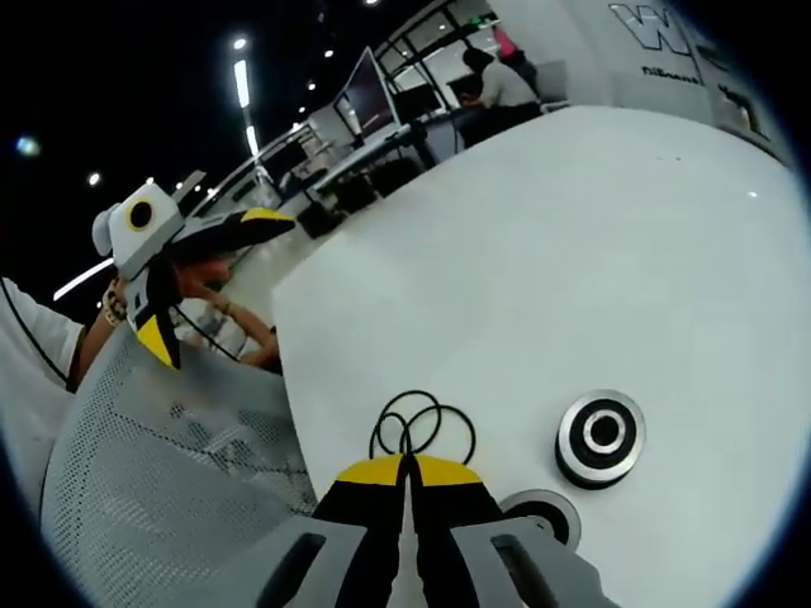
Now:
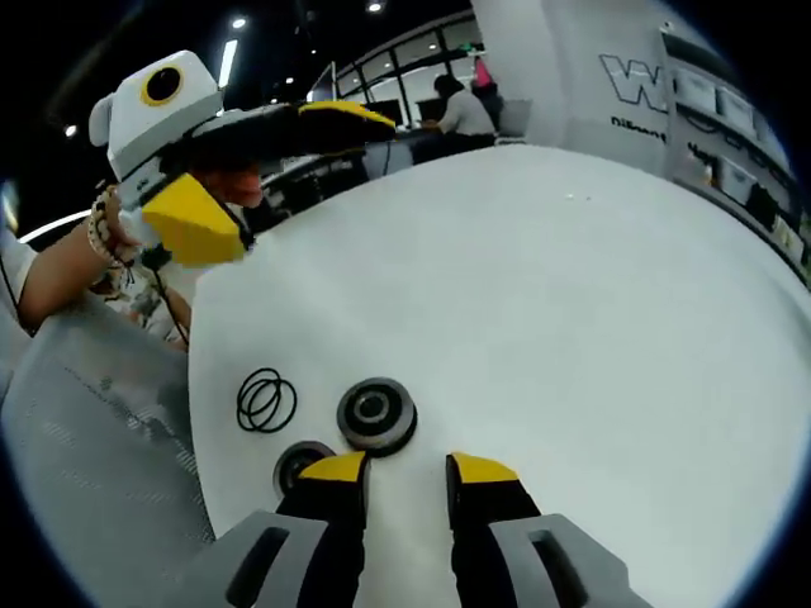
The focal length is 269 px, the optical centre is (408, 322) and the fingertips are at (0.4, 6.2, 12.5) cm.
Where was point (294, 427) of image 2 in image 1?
[480, 468]
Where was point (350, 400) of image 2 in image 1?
[575, 425]
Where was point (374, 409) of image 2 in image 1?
[608, 434]
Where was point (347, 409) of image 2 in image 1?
[573, 437]
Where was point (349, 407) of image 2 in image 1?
[574, 433]
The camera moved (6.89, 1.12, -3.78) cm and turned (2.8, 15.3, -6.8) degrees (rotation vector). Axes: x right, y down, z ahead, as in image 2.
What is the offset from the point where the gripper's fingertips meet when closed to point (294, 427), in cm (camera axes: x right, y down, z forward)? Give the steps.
Match in image 1: (480, 468)
Lens distortion: too large to triangulate
Depth by eye ~ 15.3 cm
Right of the camera ~ -7.4 cm
Down from the camera ~ 6.8 cm
Offset = (right, down, depth) - fingertips = (-7.4, 6.8, 15.3) - (0.4, 6.2, 12.5) = (-7.8, 0.6, 2.8) cm
Between the fingers? no
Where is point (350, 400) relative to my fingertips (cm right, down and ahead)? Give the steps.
Match in image 1: (575, 425)
Lens distortion: too large to triangulate
Depth by eye ~ 13.9 cm
Right of the camera ~ -3.2 cm
Down from the camera ~ 4.3 cm
Offset = (right, down, depth) - fingertips = (-3.2, 4.3, 13.9) - (0.4, 6.2, 12.5) = (-3.6, -1.9, 1.4) cm
Between the fingers? no
